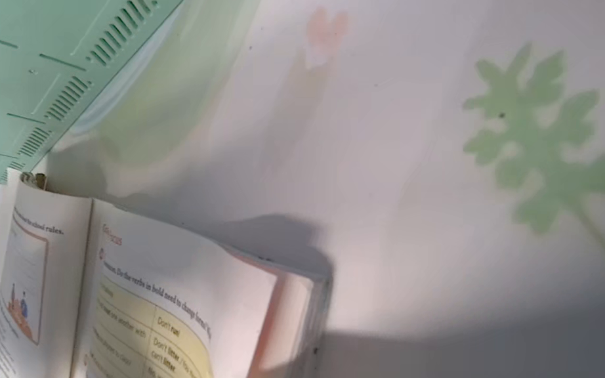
The spot at pixel (361, 272) is at a depth of 4.5 inches.
Of the spot at pixel (231, 26) and the spot at pixel (306, 20), the one with the larger depth is the spot at pixel (231, 26).
The spot at pixel (203, 40) is more remote from the camera than the spot at pixel (336, 334) by 2.8 inches.
From the viewpoint of this photo, the spot at pixel (114, 73) is 9.6 inches away.
